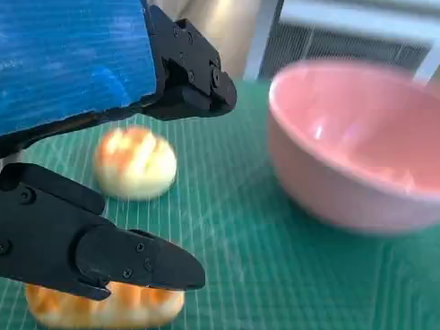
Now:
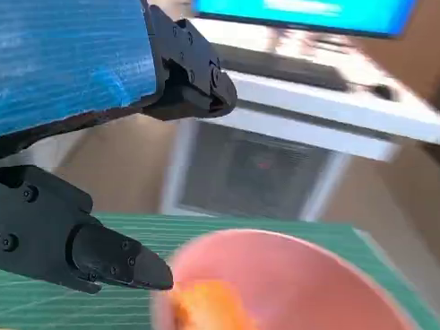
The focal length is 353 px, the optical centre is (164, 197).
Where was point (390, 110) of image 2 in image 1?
out of view
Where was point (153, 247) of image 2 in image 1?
[245, 98]
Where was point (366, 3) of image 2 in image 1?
out of view
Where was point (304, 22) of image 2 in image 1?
out of view
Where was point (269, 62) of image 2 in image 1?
out of view
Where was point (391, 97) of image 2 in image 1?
out of view
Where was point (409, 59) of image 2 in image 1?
out of view
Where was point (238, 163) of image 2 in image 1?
hidden
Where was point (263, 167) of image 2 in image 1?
hidden
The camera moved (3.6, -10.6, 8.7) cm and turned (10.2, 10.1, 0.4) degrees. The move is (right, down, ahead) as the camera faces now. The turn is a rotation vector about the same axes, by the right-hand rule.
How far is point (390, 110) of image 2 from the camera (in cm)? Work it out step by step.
Match in image 1: out of view, so can't triangulate
Depth by eye ≈ 88.3 cm
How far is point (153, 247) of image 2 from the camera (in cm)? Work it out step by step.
Match in image 1: (245, 98)
Lens distortion: small
Without the rotation = (245, 98) rotated by (-10.2, -10.1, -0.4) degrees = (179, 165)
Parallax in y = 165 - 247 = -82 px
Pixels from centre = 165 - 197 = -32 px
Depth = (focal length · move down - pixels from centre · move ahead) / parallax = (353 · (-10.6) - (-32) · 8.7) / (-82) = (-3741.8 - (-278.4)) / (-82) = -3463.4 / (-82) = 42.2 cm
